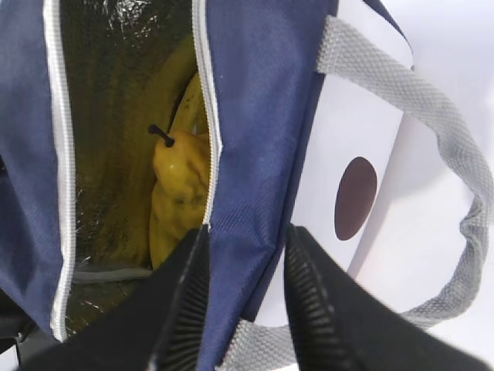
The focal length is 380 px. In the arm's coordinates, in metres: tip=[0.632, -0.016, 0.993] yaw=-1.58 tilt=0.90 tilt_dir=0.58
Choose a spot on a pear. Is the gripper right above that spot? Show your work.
Pear: pixel (181, 182)
Where the gripper would land: (388, 267)
Offset right in the picture ≈ -0.074 m
Offset up in the picture ≈ 0.045 m
Picture right, in the arm's axes = (cos(yaw), sin(yaw)) = (cos(-1.58), sin(-1.58)) = (-0.009, -1.000)
Picture up, in the arm's axes = (-sin(yaw), cos(yaw)) = (1.000, -0.009)
Move = offset right × picture right + offset up × picture up = -0.074 × (-0.009, -1.000) + 0.045 × (1.000, -0.009) = (0.046, 0.074) m
New position = tip + move = (0.632, -0.016) + (0.046, 0.074) = (0.678, 0.058) m
Length of the move = √(0.046² + 0.074²) = 0.087 m
Lined up (within 0.02 m)? 0.087 ≥ 0.02, so no
